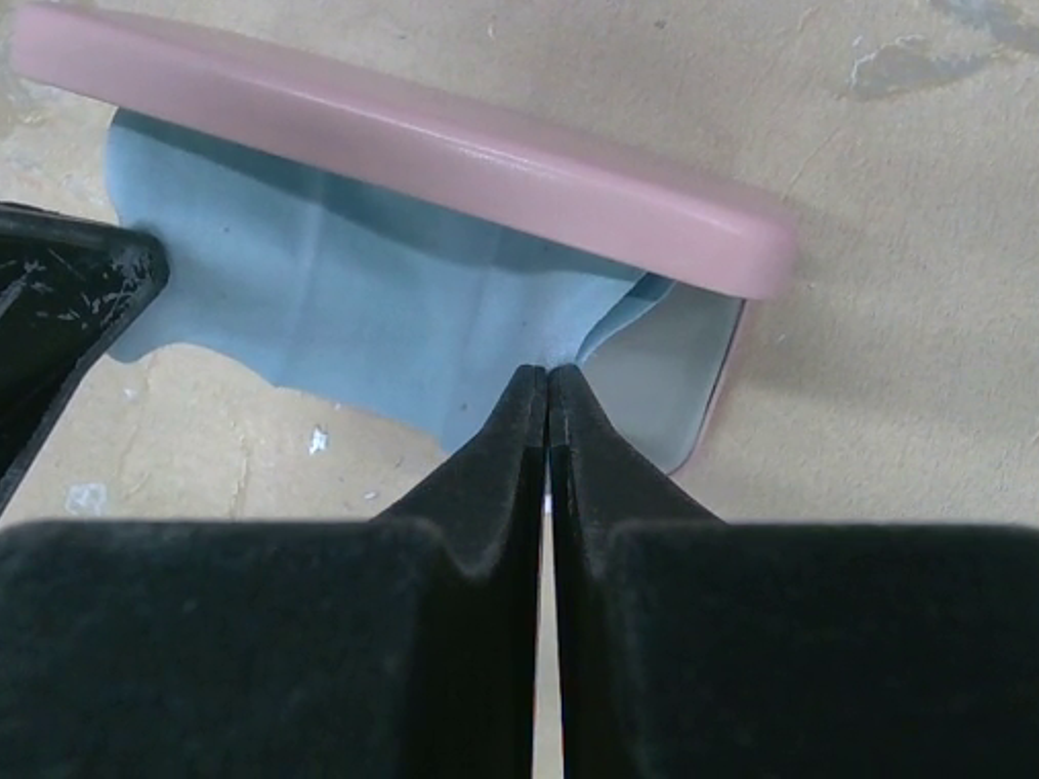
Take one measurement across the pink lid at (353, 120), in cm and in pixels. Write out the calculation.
Actual size: about 15.1 cm
Opposite edges: (19, 16), (794, 258)
Size in the image = sqrt((794 - 19)^2 + (258 - 16)^2) = 812 px
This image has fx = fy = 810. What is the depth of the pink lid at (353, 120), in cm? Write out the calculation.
Distance = focal length * actual size / size in the image = 810 * 15.1 / 812 = 15.1 cm
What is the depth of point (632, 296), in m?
0.161
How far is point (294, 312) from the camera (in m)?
0.181
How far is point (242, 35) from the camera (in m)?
0.213
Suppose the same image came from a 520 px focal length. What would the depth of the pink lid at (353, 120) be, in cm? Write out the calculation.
Distance = focal length * actual size / size in the image = 520 * 15.1 / 812 = 9.7 cm
